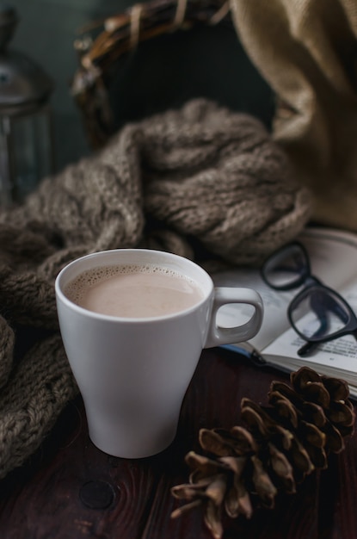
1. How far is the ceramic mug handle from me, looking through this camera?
Roughly 21.7 inches from the viewpoint.
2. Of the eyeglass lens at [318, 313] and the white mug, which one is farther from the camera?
The eyeglass lens, it's more distant.
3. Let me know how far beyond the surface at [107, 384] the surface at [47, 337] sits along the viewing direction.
Looks like 3.6 inches.
